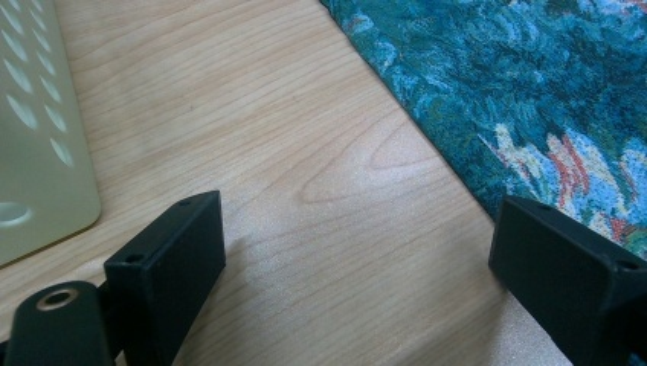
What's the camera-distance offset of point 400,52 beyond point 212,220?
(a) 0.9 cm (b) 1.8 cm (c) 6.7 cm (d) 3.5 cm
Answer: (c) 6.7 cm
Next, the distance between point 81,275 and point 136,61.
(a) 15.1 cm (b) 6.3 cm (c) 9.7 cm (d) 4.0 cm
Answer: (c) 9.7 cm
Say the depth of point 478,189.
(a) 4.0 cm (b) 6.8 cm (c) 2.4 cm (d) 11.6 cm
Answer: (d) 11.6 cm
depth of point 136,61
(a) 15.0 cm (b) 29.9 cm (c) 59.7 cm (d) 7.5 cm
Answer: (a) 15.0 cm
